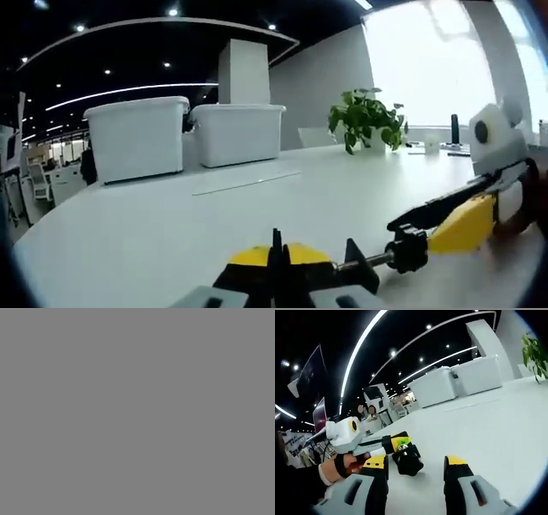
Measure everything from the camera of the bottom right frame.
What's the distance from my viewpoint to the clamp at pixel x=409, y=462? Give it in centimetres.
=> 11.1 centimetres.
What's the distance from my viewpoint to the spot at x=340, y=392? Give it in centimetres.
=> 301.0 centimetres.
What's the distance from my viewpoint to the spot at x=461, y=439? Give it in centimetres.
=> 16.3 centimetres.
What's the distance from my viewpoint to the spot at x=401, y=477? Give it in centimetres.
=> 12.0 centimetres.
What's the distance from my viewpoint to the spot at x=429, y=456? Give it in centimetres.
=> 15.5 centimetres.
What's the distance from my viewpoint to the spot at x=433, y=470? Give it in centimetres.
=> 11.7 centimetres.
